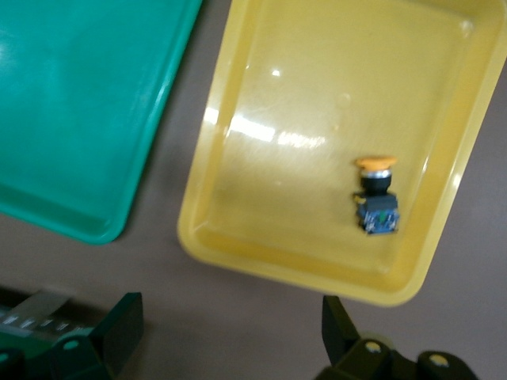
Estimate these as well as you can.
### Give the along-axis distance from the fingertip plane to the green tray seen at (89, 67).
Roughly 16.9 centimetres.

### gripper has to go right for the green tray seen at (89, 67)? True or false?
False.

### Going 37 centimetres along the direction the fingers point: short of the yellow tray seen at (325, 83) still? True or false?
False.

### So is the yellow tray seen at (325, 83) left of the fingers, or right of them?
Right.

### What up/down adjustment of the end effector, in its own frame, centers it on the green tray seen at (89, 67)?
Up: 16.8 centimetres.

